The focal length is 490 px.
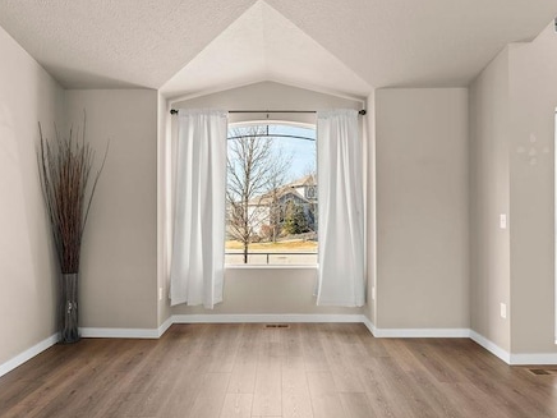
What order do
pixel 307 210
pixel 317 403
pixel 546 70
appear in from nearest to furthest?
pixel 317 403 → pixel 546 70 → pixel 307 210

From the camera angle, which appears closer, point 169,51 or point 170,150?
point 169,51

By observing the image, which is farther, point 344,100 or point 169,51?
point 344,100

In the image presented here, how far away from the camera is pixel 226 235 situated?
18.5ft

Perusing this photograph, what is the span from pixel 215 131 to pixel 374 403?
3308 mm

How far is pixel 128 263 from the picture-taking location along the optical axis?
480 centimetres

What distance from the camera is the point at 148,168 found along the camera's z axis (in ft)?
15.9

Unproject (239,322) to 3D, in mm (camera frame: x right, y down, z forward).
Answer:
(-430, 1252, 5351)

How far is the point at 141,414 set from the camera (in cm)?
292

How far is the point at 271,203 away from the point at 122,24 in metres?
2.61

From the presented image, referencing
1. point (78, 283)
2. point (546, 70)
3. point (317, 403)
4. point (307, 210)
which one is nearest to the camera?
point (317, 403)

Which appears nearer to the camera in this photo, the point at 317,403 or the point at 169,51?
the point at 317,403

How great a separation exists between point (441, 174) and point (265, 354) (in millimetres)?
2435

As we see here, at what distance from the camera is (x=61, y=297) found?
4.65m

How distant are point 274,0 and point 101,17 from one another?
51.3 inches

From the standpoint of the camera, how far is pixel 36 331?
4223 millimetres

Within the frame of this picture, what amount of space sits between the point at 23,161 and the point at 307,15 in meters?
2.63

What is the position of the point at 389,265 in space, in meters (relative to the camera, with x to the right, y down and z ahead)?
(1.09, 0.56, 4.82)

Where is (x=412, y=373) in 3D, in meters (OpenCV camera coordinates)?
(1.01, 1.25, 3.70)

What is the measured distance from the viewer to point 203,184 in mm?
5260

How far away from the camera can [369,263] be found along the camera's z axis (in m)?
5.15

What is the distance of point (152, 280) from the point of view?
15.7 feet

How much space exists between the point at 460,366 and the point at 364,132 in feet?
8.56
